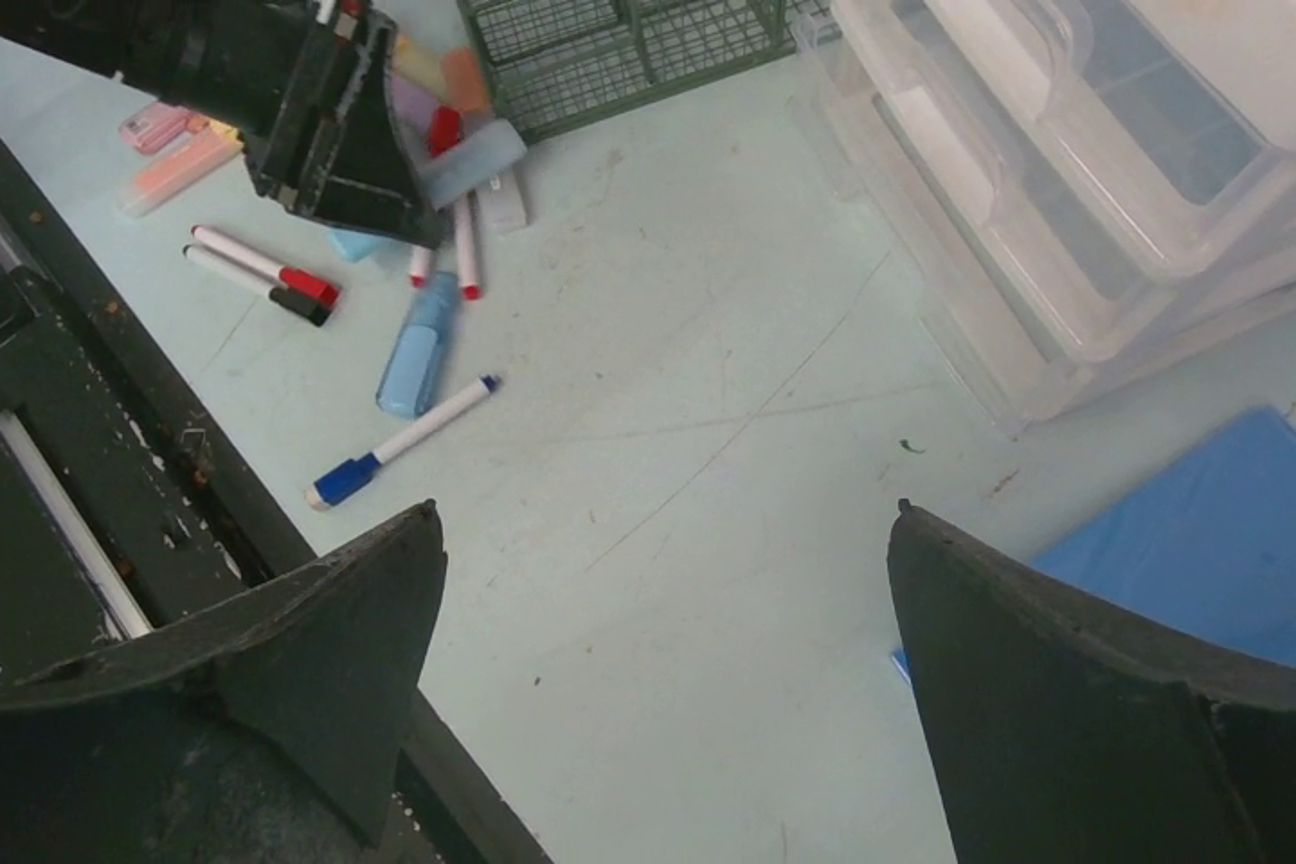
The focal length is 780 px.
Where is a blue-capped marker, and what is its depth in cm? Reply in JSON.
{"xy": [350, 476], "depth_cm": 39.4}
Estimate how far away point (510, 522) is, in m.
0.388
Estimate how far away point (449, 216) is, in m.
0.451
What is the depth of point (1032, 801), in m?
0.091
